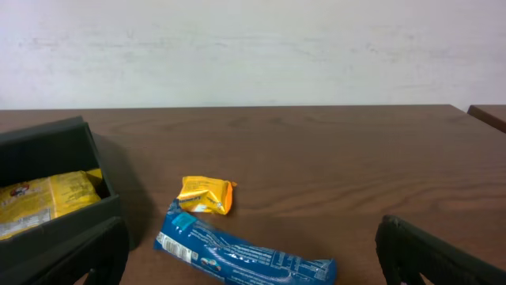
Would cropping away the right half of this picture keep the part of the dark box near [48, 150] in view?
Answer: Yes
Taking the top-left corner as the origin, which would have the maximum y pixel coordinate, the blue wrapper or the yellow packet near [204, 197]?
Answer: The blue wrapper
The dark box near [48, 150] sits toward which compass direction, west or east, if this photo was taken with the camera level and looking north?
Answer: West
